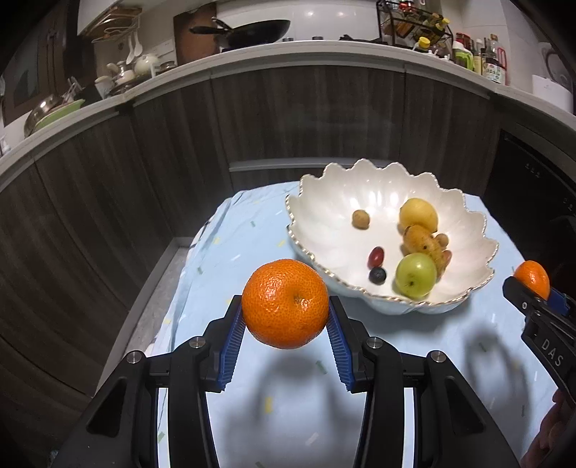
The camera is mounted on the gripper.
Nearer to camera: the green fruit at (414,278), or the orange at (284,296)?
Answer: orange
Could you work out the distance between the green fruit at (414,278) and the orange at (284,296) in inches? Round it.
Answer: 7
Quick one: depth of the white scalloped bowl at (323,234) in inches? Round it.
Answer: 12
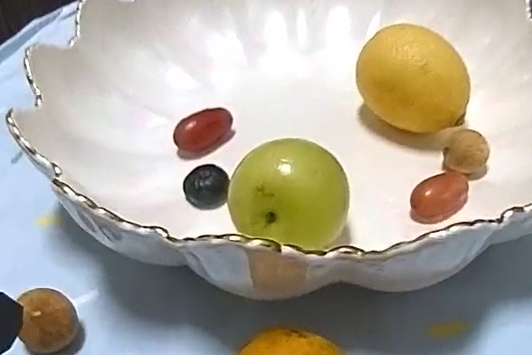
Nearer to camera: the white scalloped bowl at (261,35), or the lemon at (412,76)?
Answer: lemon
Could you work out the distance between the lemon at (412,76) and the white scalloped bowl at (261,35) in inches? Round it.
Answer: 5
